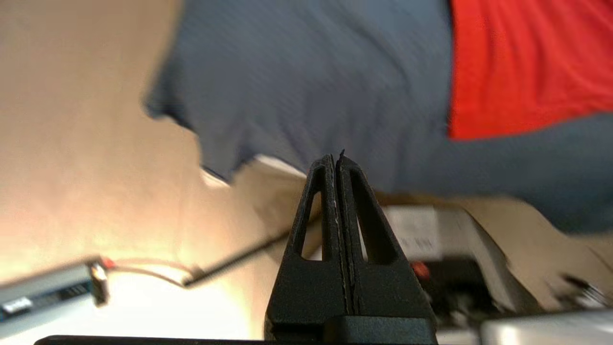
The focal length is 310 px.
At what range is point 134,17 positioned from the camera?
2.889 feet

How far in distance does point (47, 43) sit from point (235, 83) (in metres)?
0.834

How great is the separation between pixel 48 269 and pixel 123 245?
0.538 ft

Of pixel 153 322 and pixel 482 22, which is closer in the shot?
pixel 482 22

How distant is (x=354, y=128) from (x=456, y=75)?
122 mm

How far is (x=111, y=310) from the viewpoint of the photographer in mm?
730

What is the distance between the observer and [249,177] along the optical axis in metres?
0.855

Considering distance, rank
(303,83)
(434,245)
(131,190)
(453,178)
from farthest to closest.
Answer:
(131,190) → (434,245) → (453,178) → (303,83)

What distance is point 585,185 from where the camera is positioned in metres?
0.481

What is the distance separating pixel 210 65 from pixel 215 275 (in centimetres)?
61.2

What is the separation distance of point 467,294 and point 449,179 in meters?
0.297

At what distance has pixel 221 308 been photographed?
0.779m

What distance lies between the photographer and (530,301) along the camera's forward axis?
26.04 inches

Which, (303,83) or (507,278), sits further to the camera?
(507,278)

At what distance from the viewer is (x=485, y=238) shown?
0.657 meters

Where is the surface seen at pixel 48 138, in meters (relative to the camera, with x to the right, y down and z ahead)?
(-0.655, -0.099, 0.782)

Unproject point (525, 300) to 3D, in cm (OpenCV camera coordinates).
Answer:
(45.6, 25.6, 64.8)

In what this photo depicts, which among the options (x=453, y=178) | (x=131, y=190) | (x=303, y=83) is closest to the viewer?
(x=303, y=83)

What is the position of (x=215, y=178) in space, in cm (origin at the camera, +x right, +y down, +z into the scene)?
(-14.7, 0.2, 49.9)

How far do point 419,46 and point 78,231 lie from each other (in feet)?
2.771

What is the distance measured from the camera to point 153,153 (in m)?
0.822

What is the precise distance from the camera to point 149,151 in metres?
0.821
